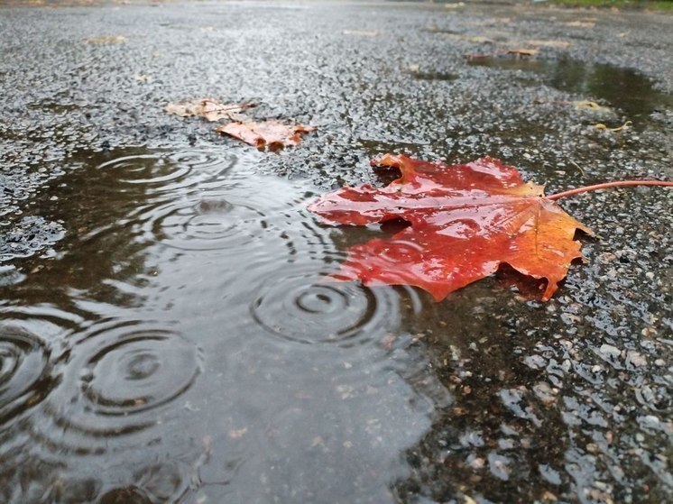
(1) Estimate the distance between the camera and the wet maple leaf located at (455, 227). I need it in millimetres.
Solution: 396
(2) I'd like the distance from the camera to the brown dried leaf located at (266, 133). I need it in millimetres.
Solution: 530
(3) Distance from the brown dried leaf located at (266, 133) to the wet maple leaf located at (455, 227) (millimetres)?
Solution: 190
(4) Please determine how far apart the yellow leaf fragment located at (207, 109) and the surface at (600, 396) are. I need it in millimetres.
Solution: 386
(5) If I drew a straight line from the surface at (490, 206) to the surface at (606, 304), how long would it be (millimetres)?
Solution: 87
